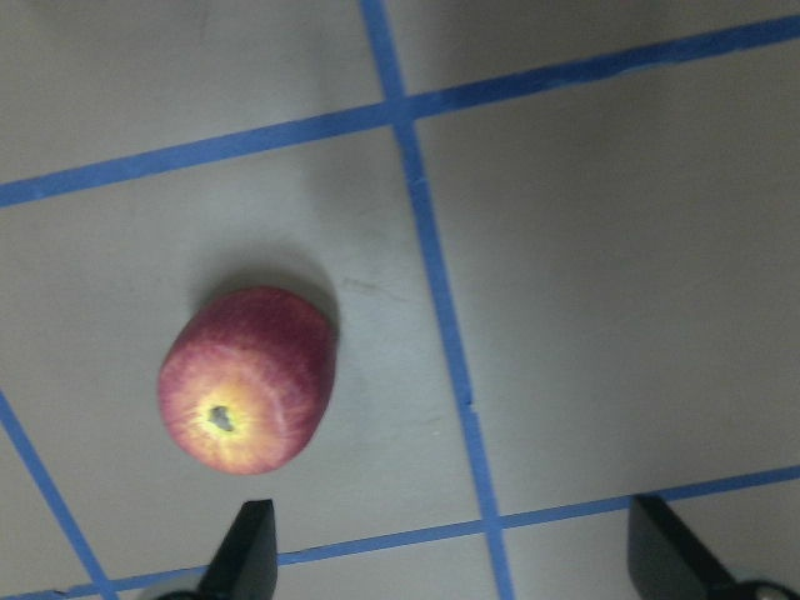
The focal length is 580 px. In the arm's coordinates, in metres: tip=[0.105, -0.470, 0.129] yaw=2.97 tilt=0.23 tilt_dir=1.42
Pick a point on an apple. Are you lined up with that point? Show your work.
Apple: pixel (245, 375)
Spot straight below the gripper: (427, 324)
Error right in the picture: about -0.076 m
Error up in the picture: about 0.004 m
Picture right, in the arm's axes = (cos(yaw), sin(yaw)) = (cos(2.97), sin(2.97)) = (-0.985, 0.171)
Picture up, in the arm's axes = (-sin(yaw), cos(yaw)) = (-0.171, -0.985)
Move = error right * picture right + error up * picture up = -0.076 * (-0.985, 0.171) + 0.004 * (-0.171, -0.985) = (0.074, -0.017) m
New position = tip + move = (0.105, -0.470) + (0.074, -0.017) = (0.179, -0.487) m
Distance to move = sqrt(0.074^2 + (-0.017)^2) = 0.076 m
Lined up (within 0.02 m)? 0.076 >= 0.02, so no
